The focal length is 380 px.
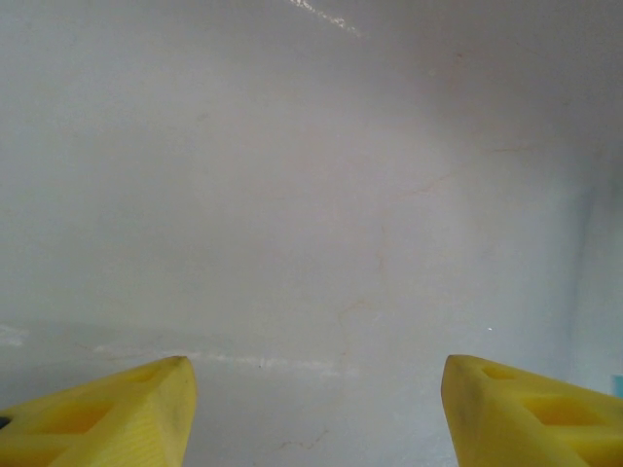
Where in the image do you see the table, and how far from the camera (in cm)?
(311, 196), 14.3 cm

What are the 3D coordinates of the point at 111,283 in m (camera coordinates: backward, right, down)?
(-0.122, -0.064, 0.016)

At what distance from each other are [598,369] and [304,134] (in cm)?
24.3

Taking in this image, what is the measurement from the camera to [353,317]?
6.31 inches

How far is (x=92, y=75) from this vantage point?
110mm

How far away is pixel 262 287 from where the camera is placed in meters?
0.142

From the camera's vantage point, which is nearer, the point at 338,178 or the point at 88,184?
the point at 88,184

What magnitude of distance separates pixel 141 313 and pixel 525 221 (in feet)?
0.583

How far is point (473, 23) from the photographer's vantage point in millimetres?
158

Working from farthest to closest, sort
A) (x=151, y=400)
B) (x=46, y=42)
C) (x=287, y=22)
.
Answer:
(x=287, y=22) → (x=46, y=42) → (x=151, y=400)

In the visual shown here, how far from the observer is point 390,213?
158 mm

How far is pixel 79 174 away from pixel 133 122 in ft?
0.074

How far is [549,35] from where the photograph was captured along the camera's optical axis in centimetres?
17.5

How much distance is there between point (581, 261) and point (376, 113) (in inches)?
6.15

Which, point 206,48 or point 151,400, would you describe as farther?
point 206,48

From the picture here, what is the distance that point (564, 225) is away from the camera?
0.663 ft

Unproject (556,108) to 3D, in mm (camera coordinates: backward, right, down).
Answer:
(-185, 119, -61)

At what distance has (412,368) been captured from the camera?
0.178m
